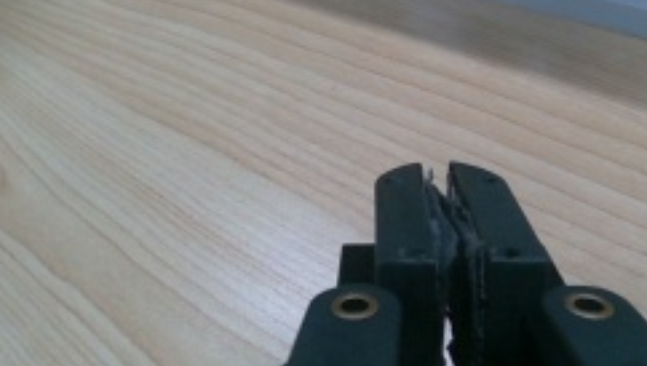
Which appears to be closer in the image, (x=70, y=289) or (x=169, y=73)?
(x=70, y=289)

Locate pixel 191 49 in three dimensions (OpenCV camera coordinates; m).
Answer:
(-0.059, -0.061, 0.271)

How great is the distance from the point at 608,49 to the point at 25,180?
0.228m

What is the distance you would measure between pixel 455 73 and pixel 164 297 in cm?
13.2

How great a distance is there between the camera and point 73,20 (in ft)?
1.022

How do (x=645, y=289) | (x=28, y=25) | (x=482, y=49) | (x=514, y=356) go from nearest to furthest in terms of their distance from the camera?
(x=514, y=356), (x=645, y=289), (x=482, y=49), (x=28, y=25)

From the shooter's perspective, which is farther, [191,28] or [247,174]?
[191,28]

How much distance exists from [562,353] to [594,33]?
19.7 centimetres

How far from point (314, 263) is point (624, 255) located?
9.0cm

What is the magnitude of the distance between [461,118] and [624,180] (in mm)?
59

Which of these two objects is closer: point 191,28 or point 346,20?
point 346,20

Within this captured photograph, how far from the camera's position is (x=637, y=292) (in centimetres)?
14.8

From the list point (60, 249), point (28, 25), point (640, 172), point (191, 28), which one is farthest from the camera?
point (28, 25)

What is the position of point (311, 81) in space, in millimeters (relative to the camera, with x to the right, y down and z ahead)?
(-4, -41, 237)

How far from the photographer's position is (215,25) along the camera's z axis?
0.281 meters

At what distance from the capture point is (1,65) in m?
0.294

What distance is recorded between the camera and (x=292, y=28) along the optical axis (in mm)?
265

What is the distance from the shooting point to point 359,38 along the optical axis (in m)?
0.250

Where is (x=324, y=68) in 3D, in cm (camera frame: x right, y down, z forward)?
(0.1, -4.7, 24.1)

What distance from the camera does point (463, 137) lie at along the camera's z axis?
19.9 centimetres

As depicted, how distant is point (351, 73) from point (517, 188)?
8.8 centimetres

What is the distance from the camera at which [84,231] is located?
208mm

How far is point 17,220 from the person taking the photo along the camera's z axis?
0.219 m
